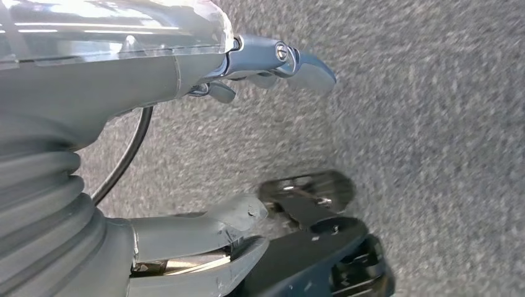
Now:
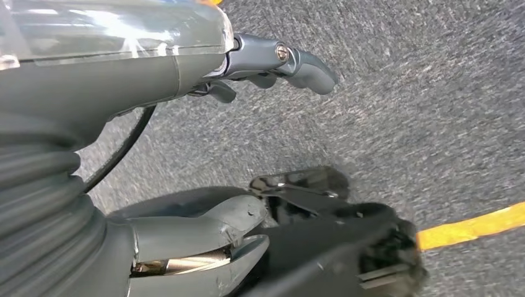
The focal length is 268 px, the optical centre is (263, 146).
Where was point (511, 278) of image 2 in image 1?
out of view
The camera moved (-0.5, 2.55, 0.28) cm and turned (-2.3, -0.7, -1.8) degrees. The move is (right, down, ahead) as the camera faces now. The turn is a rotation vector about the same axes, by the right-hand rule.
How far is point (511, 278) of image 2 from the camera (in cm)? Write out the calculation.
Match in image 1: out of view, so can't triangulate
Depth: about 15.0 cm
